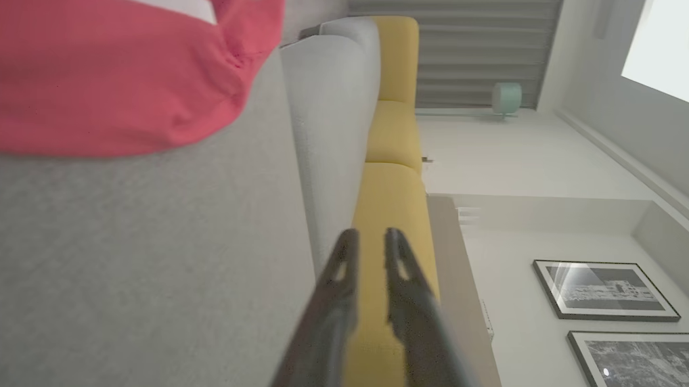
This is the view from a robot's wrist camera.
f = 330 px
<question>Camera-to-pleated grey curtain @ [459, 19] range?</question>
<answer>10.8 feet or so.</answer>
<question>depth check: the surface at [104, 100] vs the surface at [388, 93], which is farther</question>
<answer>The surface at [388, 93] lies farther out.</answer>
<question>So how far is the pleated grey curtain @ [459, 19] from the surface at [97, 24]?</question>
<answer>That's roughly 12.5 feet.</answer>
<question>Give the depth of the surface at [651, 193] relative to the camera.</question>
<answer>Maybe 6.5 feet.</answer>
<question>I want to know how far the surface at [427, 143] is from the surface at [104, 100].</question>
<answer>My estimate is 9.3 feet.</answer>
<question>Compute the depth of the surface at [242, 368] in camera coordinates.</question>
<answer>The surface at [242, 368] sits about 0.8 feet away.</answer>
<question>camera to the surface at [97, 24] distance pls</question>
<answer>It's roughly 0.4 feet from the lens.</answer>
